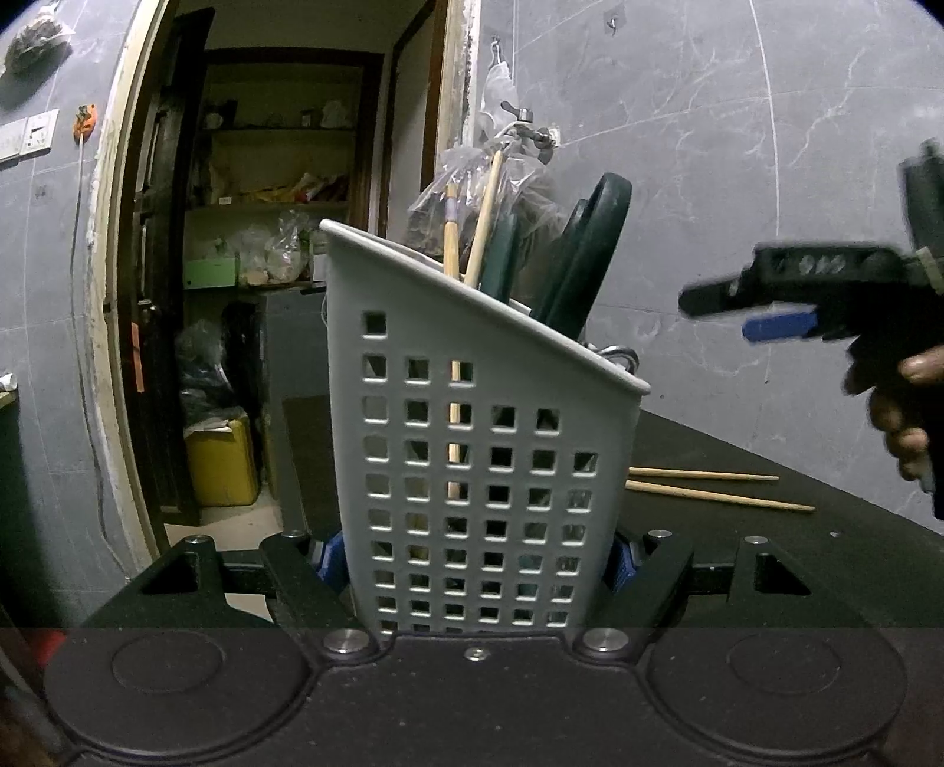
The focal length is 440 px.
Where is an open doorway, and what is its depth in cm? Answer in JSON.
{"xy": [265, 235], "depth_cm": 178.2}
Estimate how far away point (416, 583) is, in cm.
11.2
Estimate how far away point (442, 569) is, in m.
0.11
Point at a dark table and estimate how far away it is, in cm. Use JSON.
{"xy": [728, 492], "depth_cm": 35.8}
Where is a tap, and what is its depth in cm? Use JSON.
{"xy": [531, 133], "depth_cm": 70.0}
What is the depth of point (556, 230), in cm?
66.0
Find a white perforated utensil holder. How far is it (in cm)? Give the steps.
Position in the image: (472, 425)
Edges: (332, 427), (635, 426)
Apparent span = √((635 − 332)² + (427 − 426)²) = 303 px
Physical span ≈ 6.9 cm
Distance = focal length × physical span / apparent span = 440 × 6.9 / 303 = 10.0 cm
